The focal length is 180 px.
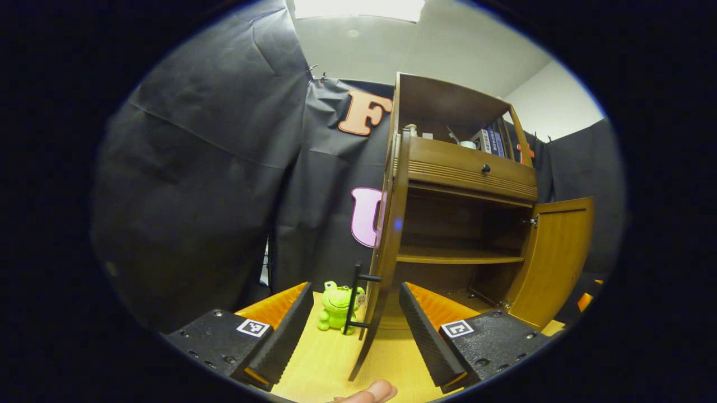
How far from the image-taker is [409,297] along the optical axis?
0.115 metres

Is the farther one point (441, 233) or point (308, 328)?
point (441, 233)

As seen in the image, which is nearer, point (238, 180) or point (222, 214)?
point (222, 214)

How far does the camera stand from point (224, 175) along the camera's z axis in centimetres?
34.4

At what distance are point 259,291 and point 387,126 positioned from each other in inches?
40.83

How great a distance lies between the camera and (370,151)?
0.809m

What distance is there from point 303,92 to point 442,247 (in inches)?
39.54

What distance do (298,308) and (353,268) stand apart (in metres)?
0.711

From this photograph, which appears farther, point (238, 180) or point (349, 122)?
point (349, 122)

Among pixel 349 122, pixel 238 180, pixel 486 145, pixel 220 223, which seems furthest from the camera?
pixel 349 122

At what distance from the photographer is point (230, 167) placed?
359 millimetres

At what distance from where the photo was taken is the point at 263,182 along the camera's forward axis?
49.8 cm

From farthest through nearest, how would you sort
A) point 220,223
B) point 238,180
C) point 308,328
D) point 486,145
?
point 486,145 → point 308,328 → point 238,180 → point 220,223

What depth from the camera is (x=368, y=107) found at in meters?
0.815

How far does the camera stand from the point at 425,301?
0.103 metres

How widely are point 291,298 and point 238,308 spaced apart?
56.4 cm

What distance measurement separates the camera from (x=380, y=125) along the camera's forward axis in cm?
82.6

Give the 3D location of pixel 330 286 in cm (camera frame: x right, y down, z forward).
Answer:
(-9.1, 31.0, 53.2)

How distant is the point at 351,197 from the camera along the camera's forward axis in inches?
30.93

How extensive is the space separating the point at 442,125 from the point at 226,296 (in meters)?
1.234

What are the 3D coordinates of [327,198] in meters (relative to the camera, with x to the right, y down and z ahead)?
(-0.128, -0.025, 0.748)

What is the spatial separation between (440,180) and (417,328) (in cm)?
41.2

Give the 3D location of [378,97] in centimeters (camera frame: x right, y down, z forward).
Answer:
(11.7, -66.5, 81.8)
